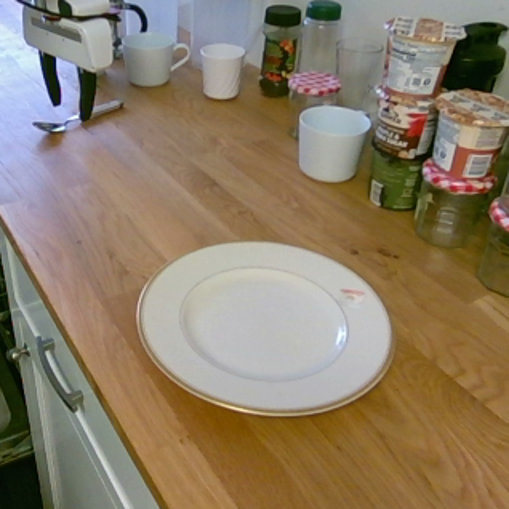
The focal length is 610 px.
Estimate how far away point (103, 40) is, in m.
0.910
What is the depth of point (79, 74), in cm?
96.8
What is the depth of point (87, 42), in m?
0.897
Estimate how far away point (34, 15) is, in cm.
99.0
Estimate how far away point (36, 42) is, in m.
1.018
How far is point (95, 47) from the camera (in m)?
0.904
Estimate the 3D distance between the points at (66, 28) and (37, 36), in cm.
9.1
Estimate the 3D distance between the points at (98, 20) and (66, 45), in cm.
7.6
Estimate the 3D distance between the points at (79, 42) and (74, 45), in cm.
1.6
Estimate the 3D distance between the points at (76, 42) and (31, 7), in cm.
12.4
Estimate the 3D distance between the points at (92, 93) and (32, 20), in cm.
15.9
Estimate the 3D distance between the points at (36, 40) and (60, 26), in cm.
8.4
